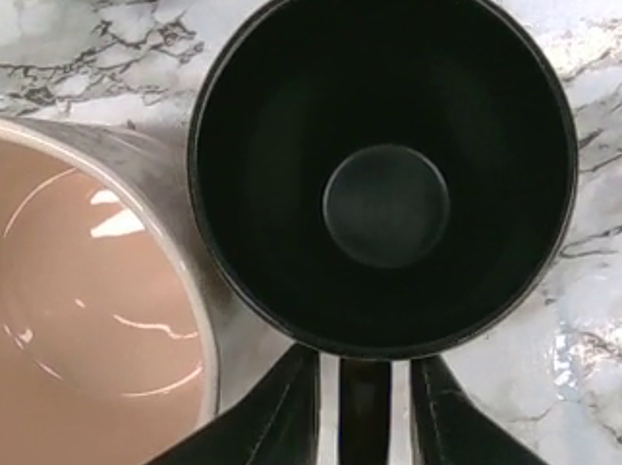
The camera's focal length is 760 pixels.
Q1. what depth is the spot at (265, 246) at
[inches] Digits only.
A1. 6.0

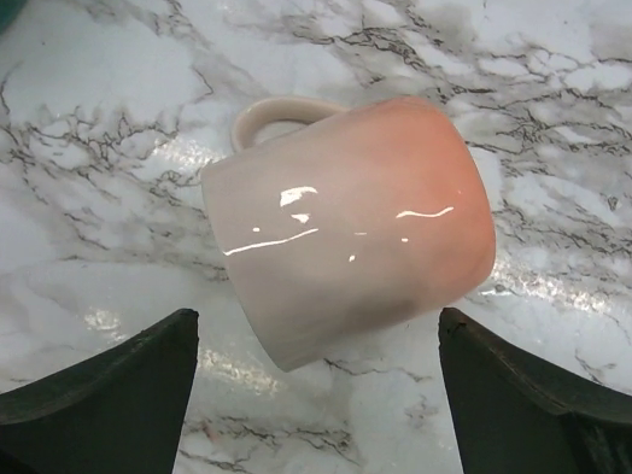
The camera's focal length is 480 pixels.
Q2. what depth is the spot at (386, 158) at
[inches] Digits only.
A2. 6.0

